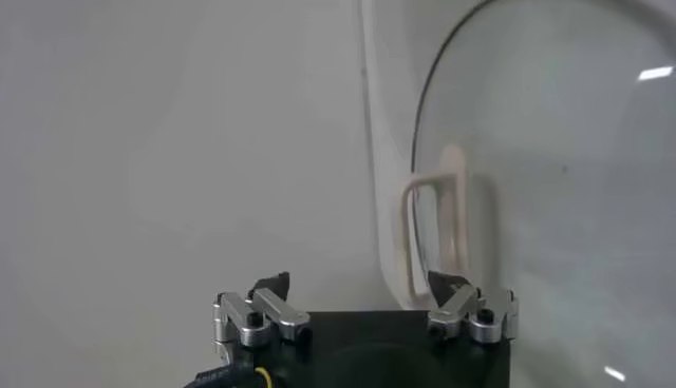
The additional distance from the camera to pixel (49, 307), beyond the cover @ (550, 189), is 0.326 meters.
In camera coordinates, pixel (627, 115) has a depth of 0.140 meters.
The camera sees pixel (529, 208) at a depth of 0.202 meters.
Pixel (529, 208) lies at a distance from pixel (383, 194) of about 0.308 meters.
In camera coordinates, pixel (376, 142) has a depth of 0.513 meters.
